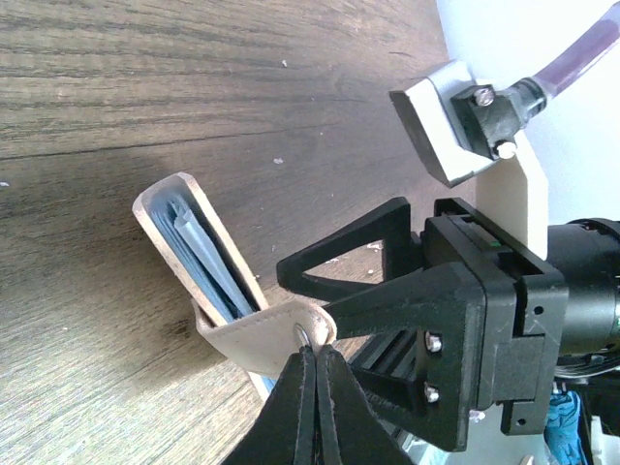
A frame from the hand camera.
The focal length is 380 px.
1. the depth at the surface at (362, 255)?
The depth is 32.3 cm.
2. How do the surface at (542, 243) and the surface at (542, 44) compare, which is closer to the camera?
The surface at (542, 243) is the nearer one.
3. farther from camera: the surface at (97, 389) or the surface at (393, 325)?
The surface at (97, 389).
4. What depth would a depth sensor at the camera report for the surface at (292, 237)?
Maybe 25.7 cm.
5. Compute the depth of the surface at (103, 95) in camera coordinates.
It's about 17.1 cm away.
